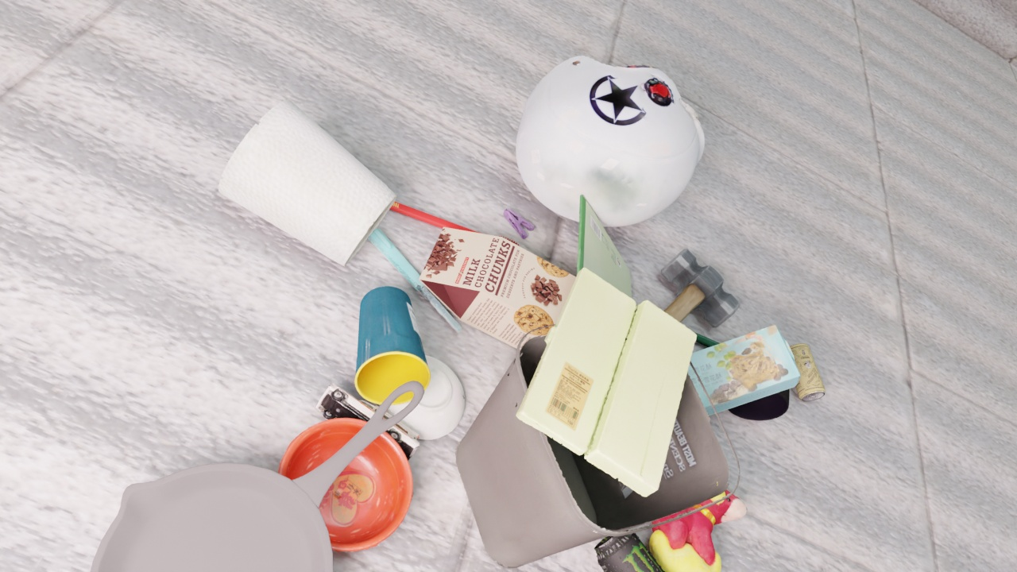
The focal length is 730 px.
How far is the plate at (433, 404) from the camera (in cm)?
81.7
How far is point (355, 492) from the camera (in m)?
0.688
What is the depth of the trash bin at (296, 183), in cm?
84.5
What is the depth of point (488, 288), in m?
0.880
